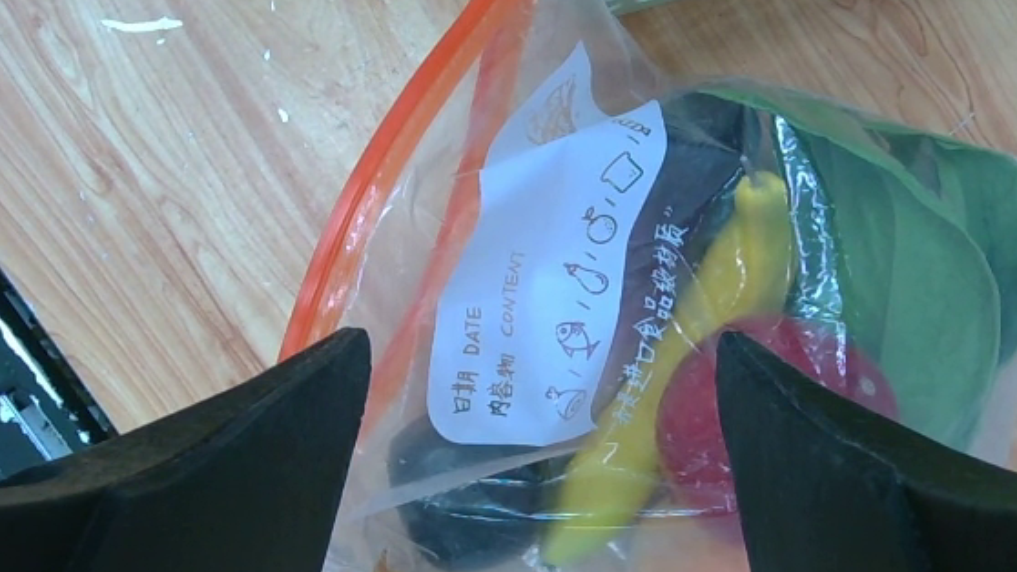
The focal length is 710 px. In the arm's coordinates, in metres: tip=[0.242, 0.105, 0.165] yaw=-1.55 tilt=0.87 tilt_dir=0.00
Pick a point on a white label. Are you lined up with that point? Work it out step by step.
White label: at (529, 306)
Going straight down, the gripper lands at: (542, 326)
Error right in the picture ≈ -0.004 m
Error up in the picture ≈ 0.005 m
Picture right, in the arm's axes = (cos(yaw), sin(yaw)) = (cos(-1.55), sin(-1.55)) = (0.021, -1.000)
Picture up, in the arm's axes = (-sin(yaw), cos(yaw)) = (1.000, 0.021)
Move = error right × picture right + error up × picture up = -0.004 × (0.021, -1.000) + 0.005 × (1.000, 0.021) = (0.005, 0.004) m
Goal = tip + move = (0.242, 0.105) + (0.005, 0.004) = (0.247, 0.109) m
Distance to move = √(0.005² + 0.004²) = 0.006 m
Lined up (within 0.02 m)? 0.006 < 0.02, so yes
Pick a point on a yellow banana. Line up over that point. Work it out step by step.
Yellow banana: at (748, 265)
Going straight down, the gripper lands at: (542, 326)
Error right in the picture ≈ 0.061 m
Error up in the picture ≈ 0.018 m
Picture right, in the arm's axes = (cos(yaw), sin(yaw)) = (cos(-1.55), sin(-1.55)) = (0.021, -1.000)
Picture up, in the arm's axes = (-sin(yaw), cos(yaw)) = (1.000, 0.021)
Move = error right × picture right + error up × picture up = 0.061 × (0.021, -1.000) + 0.018 × (1.000, 0.021) = (0.019, -0.061) m
Goal = tip + move = (0.242, 0.105) + (0.019, -0.061) = (0.261, 0.044) m
Distance to move = √(0.019² + (-0.061)²) = 0.064 m
Lined up before the move (within 0.02 m)? 0.064 ≥ 0.02, so no
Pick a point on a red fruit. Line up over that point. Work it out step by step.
Red fruit: at (695, 461)
Going straight down, the gripper lands at: (542, 326)
Error right in the picture ≈ 0.047 m
Error up in the picture ≈ -0.044 m
Picture right, in the arm's axes = (cos(yaw), sin(yaw)) = (cos(-1.55), sin(-1.55)) = (0.021, -1.000)
Picture up, in the arm's axes = (-sin(yaw), cos(yaw)) = (1.000, 0.021)
Move = error right × picture right + error up × picture up = 0.047 × (0.021, -1.000) + (-0.044) × (1.000, 0.021) = (-0.043, -0.048) m
Goal = tip + move = (0.242, 0.105) + (-0.043, -0.048) = (0.199, 0.057) m
Distance to move = √((-0.043)² + (-0.048)²) = 0.064 m
Lined up before the move (within 0.02 m)? 0.064 ≥ 0.02, so no
